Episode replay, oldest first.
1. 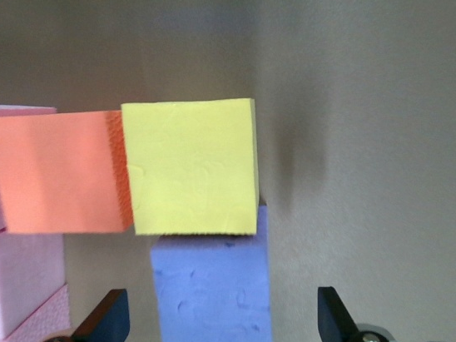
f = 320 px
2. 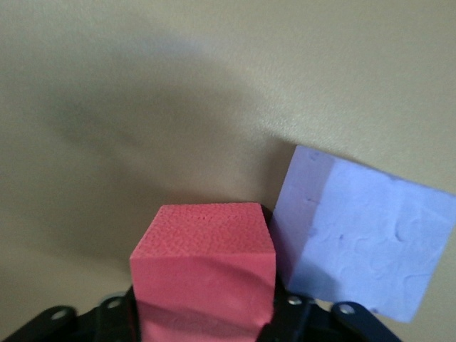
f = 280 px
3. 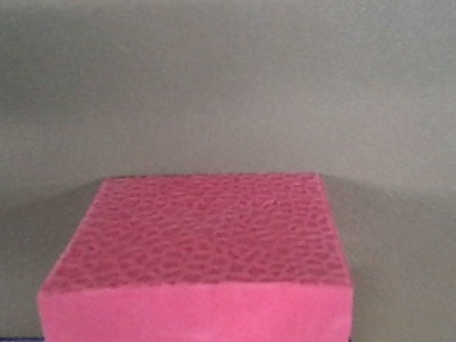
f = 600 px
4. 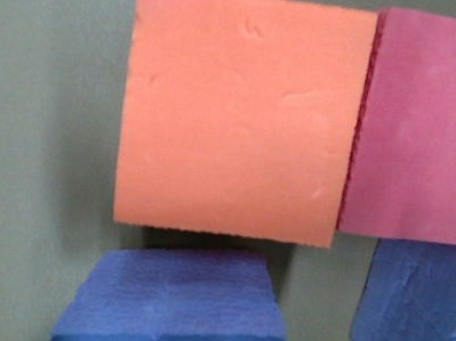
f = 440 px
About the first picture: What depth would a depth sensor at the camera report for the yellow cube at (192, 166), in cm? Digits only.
15.1
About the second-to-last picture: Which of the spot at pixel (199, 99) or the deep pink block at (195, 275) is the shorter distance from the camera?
deep pink block at (195, 275)
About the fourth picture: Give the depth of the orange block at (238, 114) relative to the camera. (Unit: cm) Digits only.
10.6
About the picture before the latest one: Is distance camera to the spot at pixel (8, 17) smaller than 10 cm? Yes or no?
No
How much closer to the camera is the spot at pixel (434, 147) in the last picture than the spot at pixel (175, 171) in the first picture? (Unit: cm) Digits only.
4.0
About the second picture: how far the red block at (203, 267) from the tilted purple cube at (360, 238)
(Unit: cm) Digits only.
6.5
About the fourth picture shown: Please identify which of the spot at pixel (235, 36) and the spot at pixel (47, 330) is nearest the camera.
spot at pixel (235, 36)
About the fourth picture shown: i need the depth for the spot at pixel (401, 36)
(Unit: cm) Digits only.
10.6
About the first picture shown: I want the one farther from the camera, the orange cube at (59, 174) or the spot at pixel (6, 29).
spot at pixel (6, 29)
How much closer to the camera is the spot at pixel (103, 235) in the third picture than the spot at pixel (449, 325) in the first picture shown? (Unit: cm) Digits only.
8.7
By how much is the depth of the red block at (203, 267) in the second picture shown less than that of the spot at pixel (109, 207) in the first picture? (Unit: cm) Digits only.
4.8
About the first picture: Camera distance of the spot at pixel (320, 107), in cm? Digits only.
19.7
